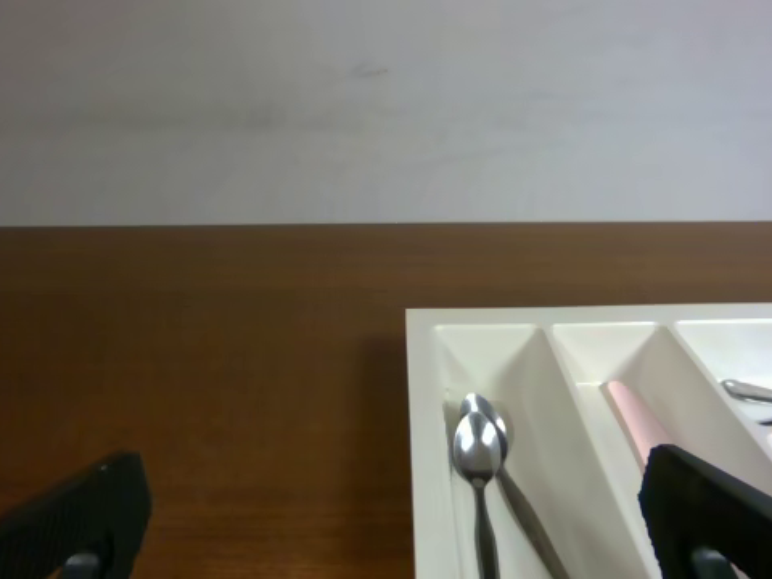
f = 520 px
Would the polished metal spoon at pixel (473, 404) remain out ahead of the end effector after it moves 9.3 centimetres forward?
yes
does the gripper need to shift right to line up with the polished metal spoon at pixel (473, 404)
yes
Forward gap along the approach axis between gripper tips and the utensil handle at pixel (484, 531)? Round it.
about 11 centimetres
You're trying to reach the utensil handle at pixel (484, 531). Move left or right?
right
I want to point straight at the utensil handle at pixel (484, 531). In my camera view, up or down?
down
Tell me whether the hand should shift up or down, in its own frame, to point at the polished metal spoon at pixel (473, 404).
down
